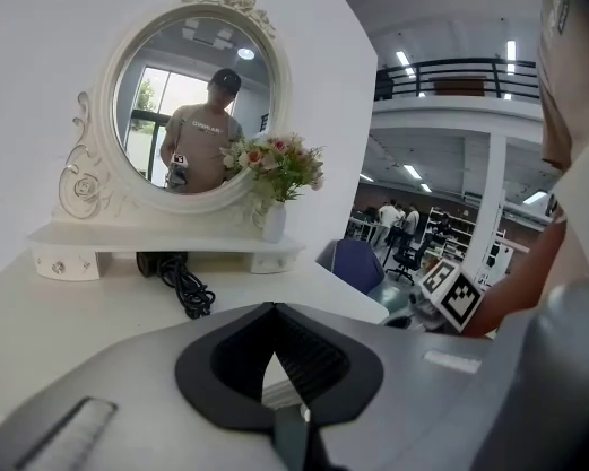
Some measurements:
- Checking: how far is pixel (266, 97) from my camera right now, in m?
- 0.437m.
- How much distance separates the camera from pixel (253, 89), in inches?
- 16.0in.
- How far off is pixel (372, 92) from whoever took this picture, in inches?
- 31.2in.
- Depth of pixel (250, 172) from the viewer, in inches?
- 17.9in.
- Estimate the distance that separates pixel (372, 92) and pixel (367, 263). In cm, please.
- 102.1cm.
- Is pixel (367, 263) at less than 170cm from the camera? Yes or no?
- Yes.
